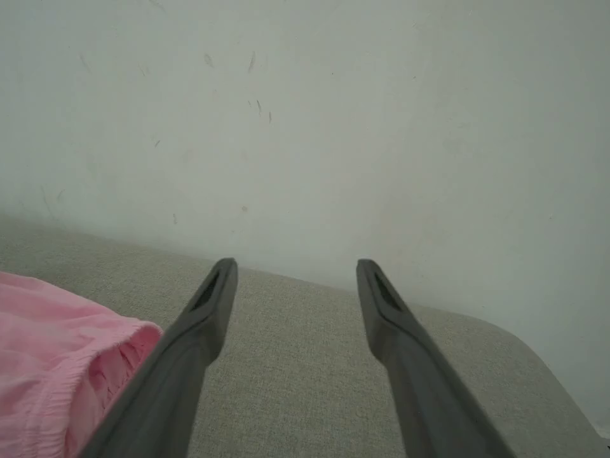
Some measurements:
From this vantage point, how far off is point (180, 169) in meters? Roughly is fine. 0.51
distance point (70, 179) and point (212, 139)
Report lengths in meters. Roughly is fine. 0.29
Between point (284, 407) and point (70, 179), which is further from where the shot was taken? point (70, 179)
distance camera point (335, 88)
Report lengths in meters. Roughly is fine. 0.43
